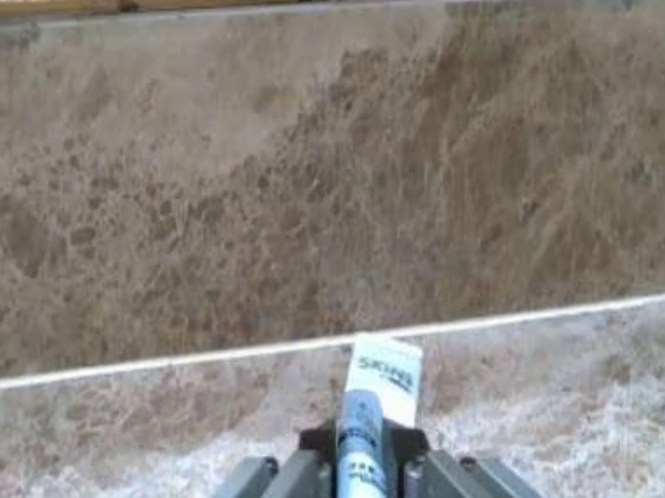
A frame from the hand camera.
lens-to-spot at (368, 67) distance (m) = 0.24
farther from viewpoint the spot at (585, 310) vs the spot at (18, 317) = spot at (585, 310)
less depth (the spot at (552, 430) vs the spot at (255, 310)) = spot at (552, 430)
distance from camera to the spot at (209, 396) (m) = 0.26
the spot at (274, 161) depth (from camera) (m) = 0.25
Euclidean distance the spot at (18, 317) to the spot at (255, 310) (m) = 0.11
